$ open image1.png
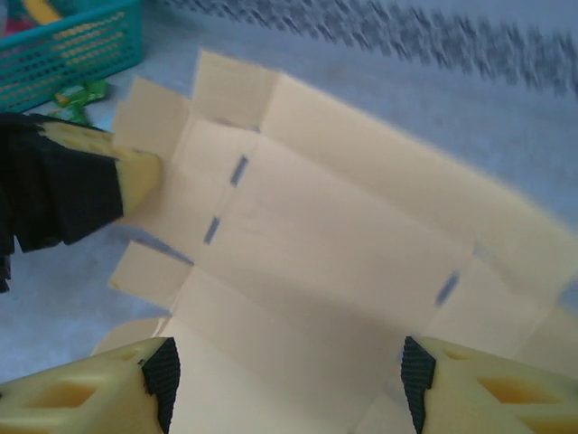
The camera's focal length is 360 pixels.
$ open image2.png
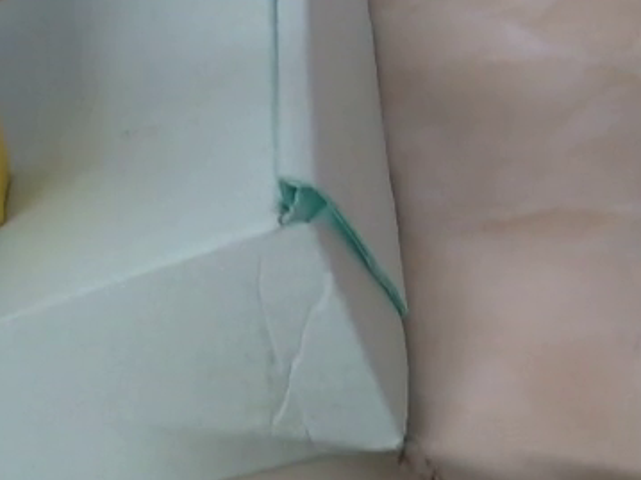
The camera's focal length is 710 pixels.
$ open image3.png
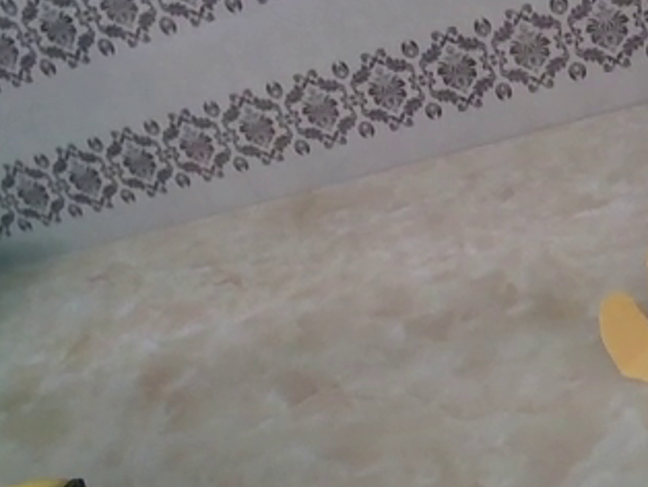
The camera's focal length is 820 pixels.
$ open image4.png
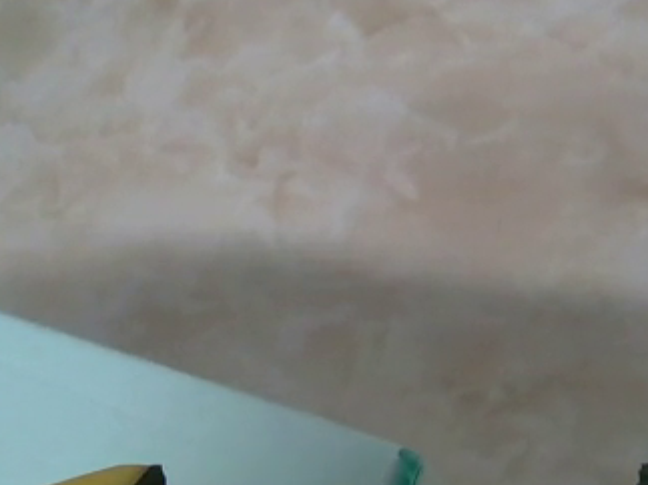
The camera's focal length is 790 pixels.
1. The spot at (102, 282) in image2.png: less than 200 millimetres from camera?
yes
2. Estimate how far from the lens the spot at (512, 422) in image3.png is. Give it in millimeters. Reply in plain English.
Measured from the camera, the spot at (512, 422) in image3.png is 415 millimetres away.
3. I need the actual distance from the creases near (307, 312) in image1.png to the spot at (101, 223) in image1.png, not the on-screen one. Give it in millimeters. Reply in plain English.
The direct distance between the creases near (307, 312) in image1.png and the spot at (101, 223) in image1.png works out to 134 millimetres.
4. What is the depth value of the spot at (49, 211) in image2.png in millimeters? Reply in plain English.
Seen from the camera, the spot at (49, 211) in image2.png lies at a depth of 118 millimetres.
